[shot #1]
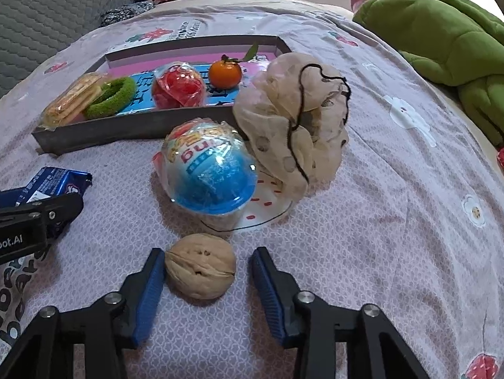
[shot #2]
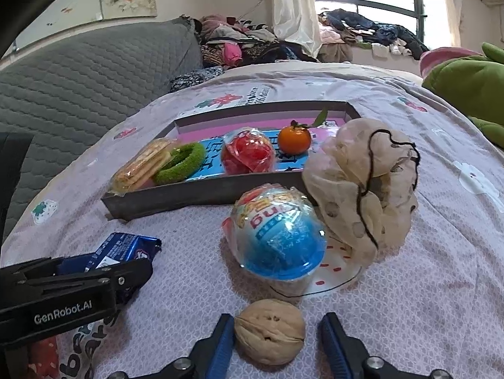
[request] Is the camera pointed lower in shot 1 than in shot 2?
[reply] Yes
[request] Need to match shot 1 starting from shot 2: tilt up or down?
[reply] Down
